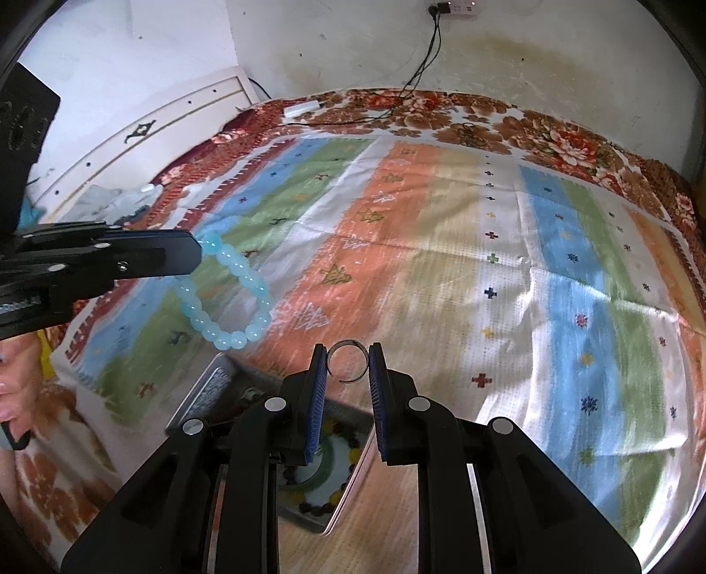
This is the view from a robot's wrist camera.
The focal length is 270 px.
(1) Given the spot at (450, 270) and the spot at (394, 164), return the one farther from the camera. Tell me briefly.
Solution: I'd go with the spot at (394, 164).
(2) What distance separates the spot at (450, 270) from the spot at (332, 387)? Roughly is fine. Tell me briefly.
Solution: About 20cm.
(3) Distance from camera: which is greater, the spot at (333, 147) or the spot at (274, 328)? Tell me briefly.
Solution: It's the spot at (333, 147).
